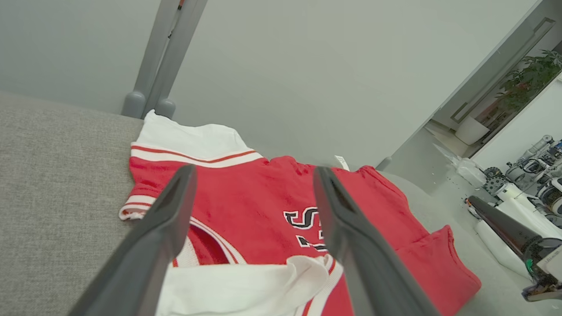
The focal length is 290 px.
Question: Locate the garment with one point.
Answer: x=252, y=216

